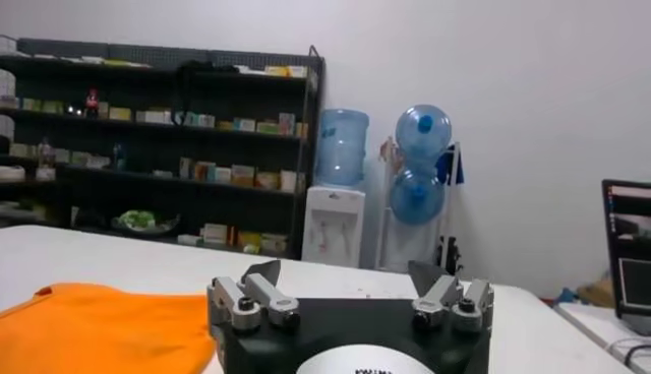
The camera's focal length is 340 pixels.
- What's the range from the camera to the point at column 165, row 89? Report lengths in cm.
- 216.3 centimeters.
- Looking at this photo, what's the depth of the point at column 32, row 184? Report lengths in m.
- 1.708 meters.
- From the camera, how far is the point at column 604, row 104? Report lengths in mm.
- 1842 millimeters.
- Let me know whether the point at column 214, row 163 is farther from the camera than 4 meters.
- No.
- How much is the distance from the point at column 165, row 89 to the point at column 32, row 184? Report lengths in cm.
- 89.5 centimeters.
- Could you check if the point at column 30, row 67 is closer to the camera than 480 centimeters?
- Yes.
